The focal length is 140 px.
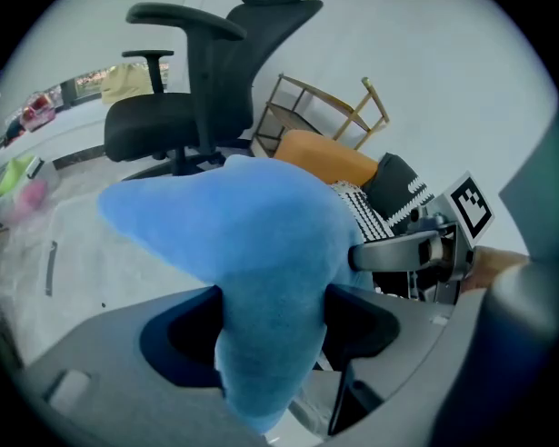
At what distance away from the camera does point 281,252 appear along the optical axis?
0.07 m

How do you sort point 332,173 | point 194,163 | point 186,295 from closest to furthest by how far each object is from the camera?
point 186,295 < point 332,173 < point 194,163

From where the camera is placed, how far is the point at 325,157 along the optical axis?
37.5cm

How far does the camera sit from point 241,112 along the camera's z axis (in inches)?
16.29

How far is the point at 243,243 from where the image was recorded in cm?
7.1

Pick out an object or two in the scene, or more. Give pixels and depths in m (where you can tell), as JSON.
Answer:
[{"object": "wooden rack", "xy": [297, 119]}, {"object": "star", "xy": [268, 263], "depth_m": 0.070}, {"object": "black office chair", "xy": [195, 91]}]

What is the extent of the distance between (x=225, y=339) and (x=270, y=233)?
73 millimetres

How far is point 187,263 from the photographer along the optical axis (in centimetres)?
7.1

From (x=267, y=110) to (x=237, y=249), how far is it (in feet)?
4.08

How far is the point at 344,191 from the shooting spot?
481 mm

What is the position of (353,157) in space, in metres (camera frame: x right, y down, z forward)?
(0.278, -0.248, 0.454)

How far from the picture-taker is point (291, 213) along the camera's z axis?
0.08 m

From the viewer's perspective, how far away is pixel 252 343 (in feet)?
0.22

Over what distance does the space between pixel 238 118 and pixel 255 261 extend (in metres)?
0.56

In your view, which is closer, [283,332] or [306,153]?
[283,332]

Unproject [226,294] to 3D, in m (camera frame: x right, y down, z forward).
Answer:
(-0.028, 0.039, 0.067)

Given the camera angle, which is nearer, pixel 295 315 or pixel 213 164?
pixel 295 315

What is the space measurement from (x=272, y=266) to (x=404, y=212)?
68.6 cm
